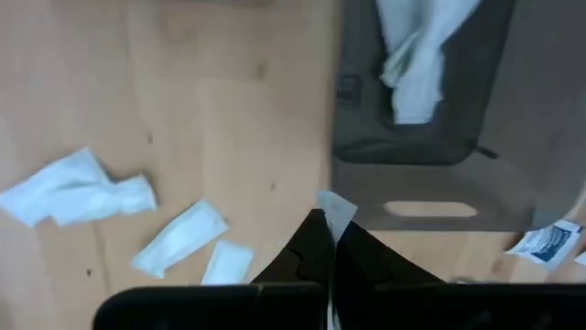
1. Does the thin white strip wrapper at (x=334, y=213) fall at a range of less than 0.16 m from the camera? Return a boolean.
True
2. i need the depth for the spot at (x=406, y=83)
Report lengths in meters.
0.191 m
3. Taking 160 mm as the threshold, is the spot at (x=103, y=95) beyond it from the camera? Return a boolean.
True
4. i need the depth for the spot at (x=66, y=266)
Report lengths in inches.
10.3 in
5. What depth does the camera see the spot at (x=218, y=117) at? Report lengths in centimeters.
21.9 cm
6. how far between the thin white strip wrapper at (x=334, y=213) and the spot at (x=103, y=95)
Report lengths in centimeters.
19.8 cm
